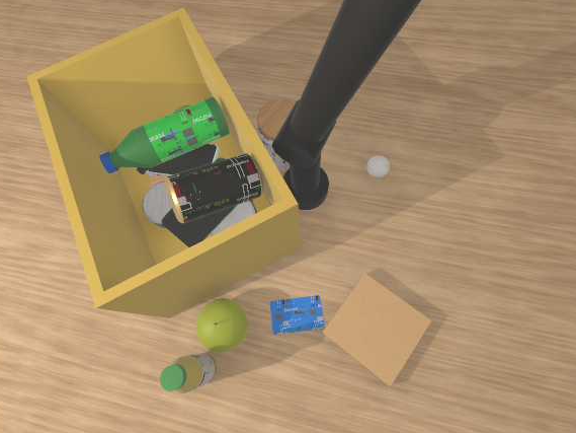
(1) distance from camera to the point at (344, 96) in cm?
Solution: About 34.1 cm
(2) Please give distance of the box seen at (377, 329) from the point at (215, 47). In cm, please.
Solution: About 68.8 cm
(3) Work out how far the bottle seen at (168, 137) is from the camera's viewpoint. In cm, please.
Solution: About 50.3 cm
